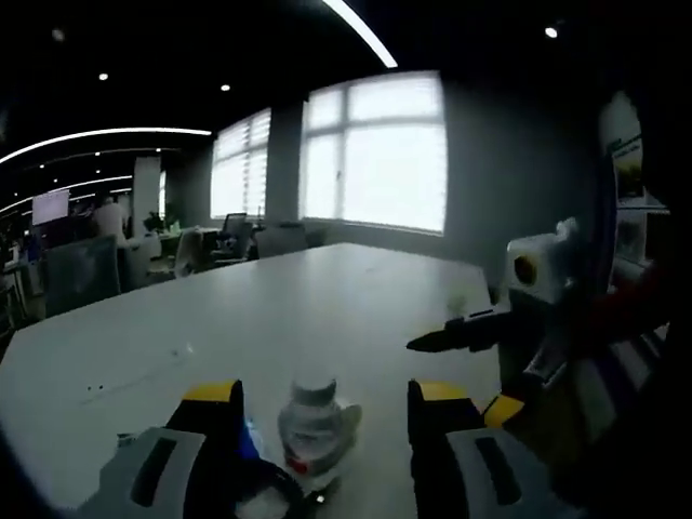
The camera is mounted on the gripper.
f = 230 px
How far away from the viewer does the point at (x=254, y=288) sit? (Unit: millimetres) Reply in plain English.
The camera sees the point at (x=254, y=288) at a depth of 736 millimetres.
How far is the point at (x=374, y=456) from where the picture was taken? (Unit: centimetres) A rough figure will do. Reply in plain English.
The point at (x=374, y=456) appears at a camera distance of 22 centimetres.
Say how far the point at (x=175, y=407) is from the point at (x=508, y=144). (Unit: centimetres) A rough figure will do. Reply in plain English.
Between the point at (x=175, y=407) and the point at (x=508, y=144), the distance is 203 centimetres.
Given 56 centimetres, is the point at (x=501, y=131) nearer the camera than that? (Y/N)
N
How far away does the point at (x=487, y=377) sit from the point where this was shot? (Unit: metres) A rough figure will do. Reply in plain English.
In this image, the depth of the point at (x=487, y=377) is roughly 0.33 metres.
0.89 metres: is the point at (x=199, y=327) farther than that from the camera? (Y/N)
N
